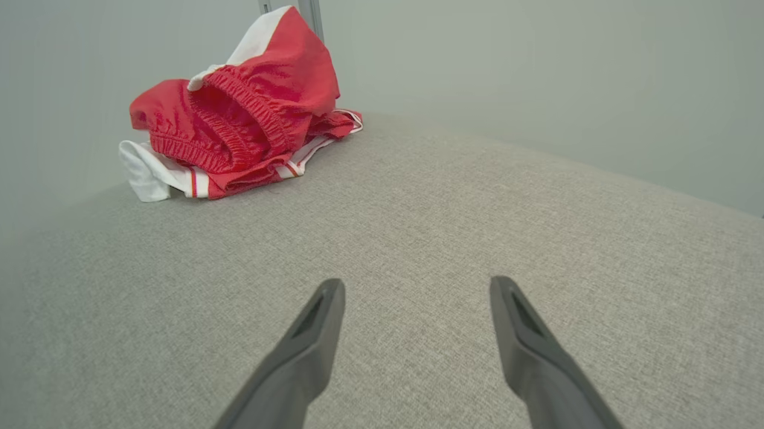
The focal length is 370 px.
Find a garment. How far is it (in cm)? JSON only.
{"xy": [239, 121], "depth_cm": 33.6}
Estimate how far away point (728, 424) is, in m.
0.15
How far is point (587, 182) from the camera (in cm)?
32.6
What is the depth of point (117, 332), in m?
0.22
